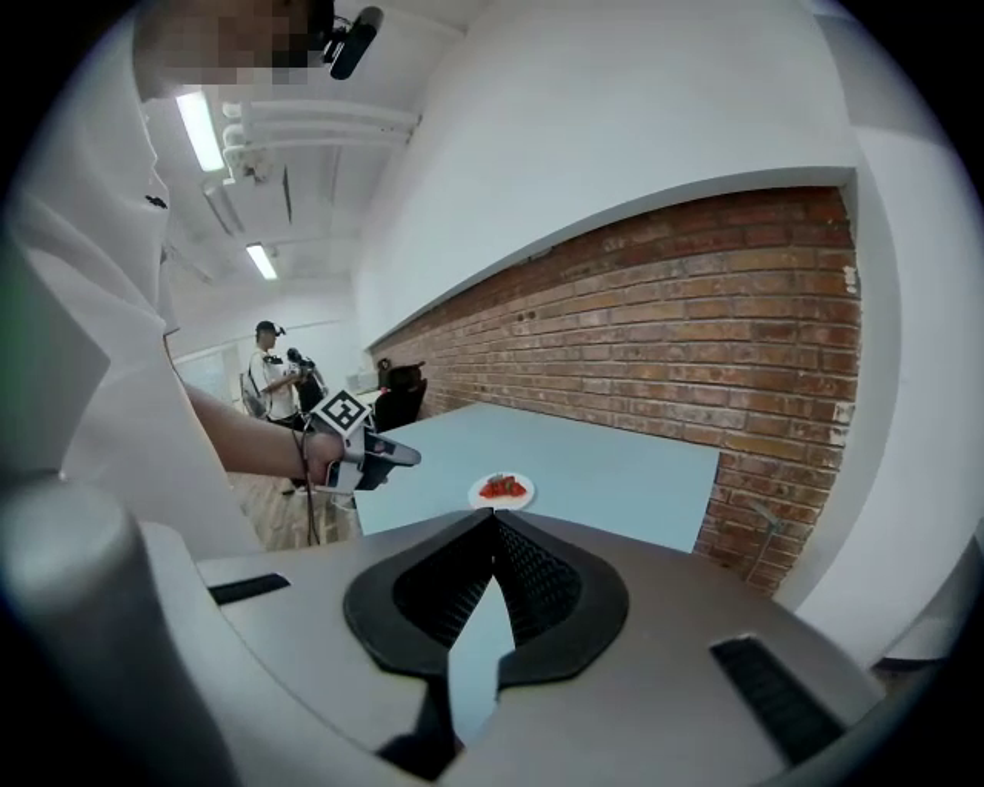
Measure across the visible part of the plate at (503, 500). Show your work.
Actual size ≈ 15.4 cm
Edge pixels: (469, 491), (534, 491)
Size in the image = 534 − 469 = 65 px
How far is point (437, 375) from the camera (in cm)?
190.0
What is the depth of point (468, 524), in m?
0.094
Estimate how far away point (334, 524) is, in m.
1.414
